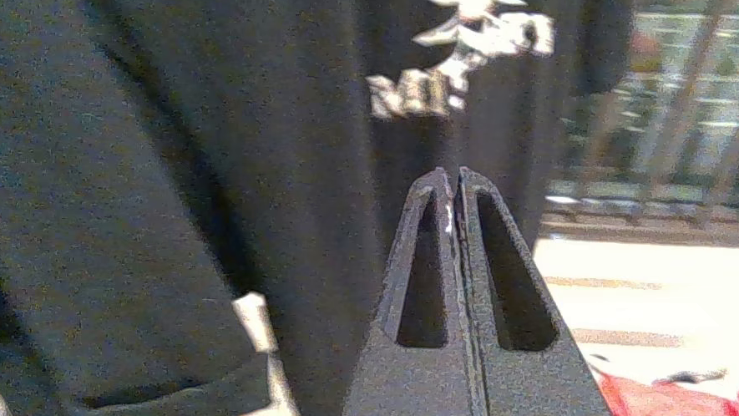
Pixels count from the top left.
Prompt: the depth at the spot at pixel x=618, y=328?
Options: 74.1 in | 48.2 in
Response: 48.2 in

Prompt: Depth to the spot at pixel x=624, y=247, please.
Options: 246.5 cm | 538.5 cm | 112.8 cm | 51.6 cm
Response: 112.8 cm

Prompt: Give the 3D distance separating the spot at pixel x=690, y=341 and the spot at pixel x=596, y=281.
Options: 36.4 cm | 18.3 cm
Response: 36.4 cm

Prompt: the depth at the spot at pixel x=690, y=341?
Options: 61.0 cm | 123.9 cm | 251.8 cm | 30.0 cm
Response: 123.9 cm

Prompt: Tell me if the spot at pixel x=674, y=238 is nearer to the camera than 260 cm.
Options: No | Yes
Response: Yes

